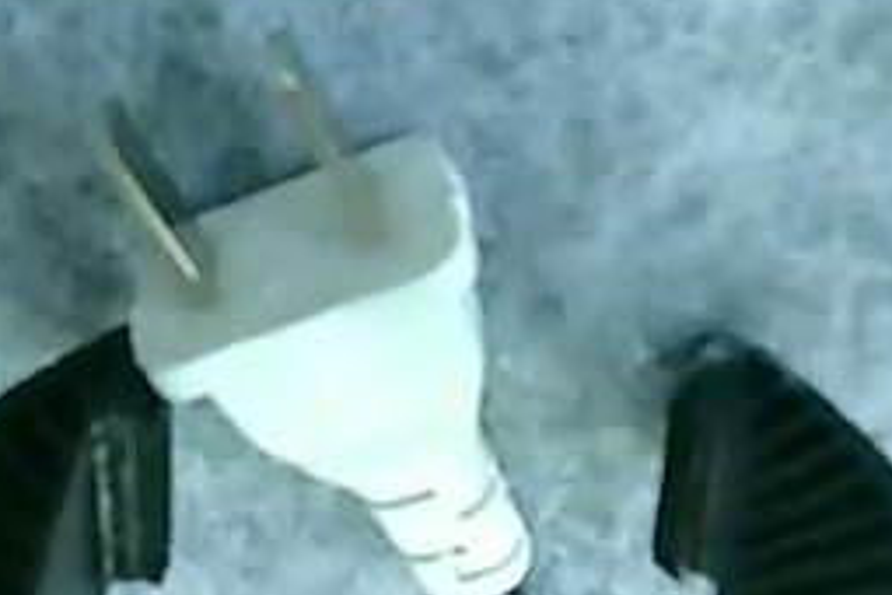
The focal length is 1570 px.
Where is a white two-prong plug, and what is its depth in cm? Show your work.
Pixel: (309, 306)
Edges: (144, 367), (478, 307)
Apparent size = √((478 − 144)² + (367 − 307)²) = 339 px
Real size ≈ 2.3 cm
Distance from the camera = focal length × real size / apparent size = 1570 × 2.3 / 339 = 10.7 cm
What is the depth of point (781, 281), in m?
0.112
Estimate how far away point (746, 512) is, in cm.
10.0
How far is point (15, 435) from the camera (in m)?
0.105
